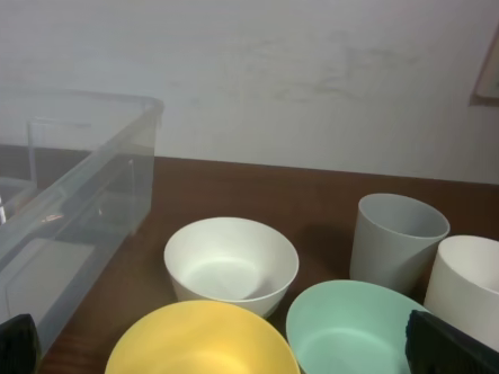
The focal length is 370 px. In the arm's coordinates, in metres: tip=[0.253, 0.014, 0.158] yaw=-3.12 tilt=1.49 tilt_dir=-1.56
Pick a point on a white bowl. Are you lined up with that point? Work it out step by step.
White bowl: pixel (231, 258)
Spot straight below the gripper: below the picture
Gap right in the picture ≈ 0.025 m
Gap up in the picture ≈ 0.239 m
Picture right, in the arm's axes = (cos(yaw), sin(yaw)) = (cos(-3.12), sin(-3.12)) = (-1.000, -0.022)
Picture up, in the arm's axes = (-sin(yaw), cos(yaw)) = (0.022, -1.000)
Move = gap right × picture right + gap up × picture up = 0.025 × (-1.000, -0.022) + 0.239 × (0.022, -1.000) = (-0.020, -0.240) m
Target = tip + move = (0.253, 0.014) + (-0.020, -0.240) = (0.233, -0.226) m
Length of the move = √((-0.020)² + (-0.240)²) = 0.241 m
Lined up (within 0.02 m)? 0.241 ≥ 0.02, so no
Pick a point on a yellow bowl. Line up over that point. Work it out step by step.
Yellow bowl: pixel (201, 354)
Spot straight below the gripper: below the picture
Gap right in the picture ≈ -0.002 m
Gap up in the picture ≈ 0.121 m
Picture right, in the arm's axes = (cos(yaw), sin(yaw)) = (cos(-3.12), sin(-3.12)) = (-1.000, -0.022)
Picture up, in the arm's axes = (-sin(yaw), cos(yaw)) = (0.022, -1.000)
Move = gap right × picture right + gap up × picture up = -0.002 × (-1.000, -0.022) + 0.121 × (0.022, -1.000) = (0.005, -0.121) m
Target = tip + move = (0.253, 0.014) + (0.005, -0.121) = (0.258, -0.107) m
Length of the move = √(0.005² + (-0.121)²) = 0.121 m
Lined up to begin with (within 0.02 m)? 0.121 ≥ 0.02, so no
